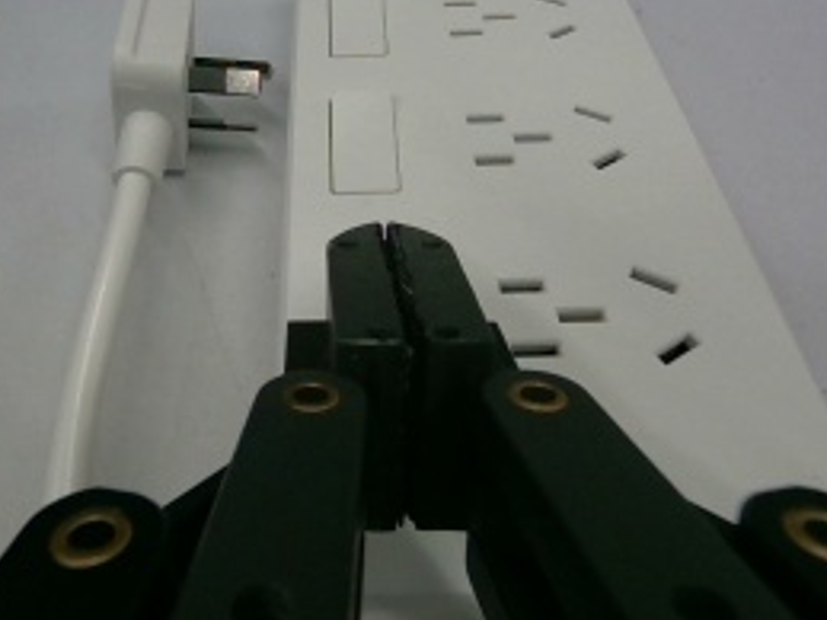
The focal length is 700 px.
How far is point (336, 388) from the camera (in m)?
0.073
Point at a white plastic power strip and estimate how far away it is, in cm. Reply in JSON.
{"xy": [493, 132], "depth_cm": 14.5}
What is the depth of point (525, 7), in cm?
17.3
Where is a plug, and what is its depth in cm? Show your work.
Pixel: (158, 71)
Endpoints: (114, 81), (258, 93)
Apparent size = sqrt((258 - 114)^2 + (93 - 81)^2) = 144 px
Physical size ≈ 3.3 cm
Distance = focal length * physical size / apparent size = 700 * 3.3 / 144 = 16.0 cm
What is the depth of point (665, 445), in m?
0.102
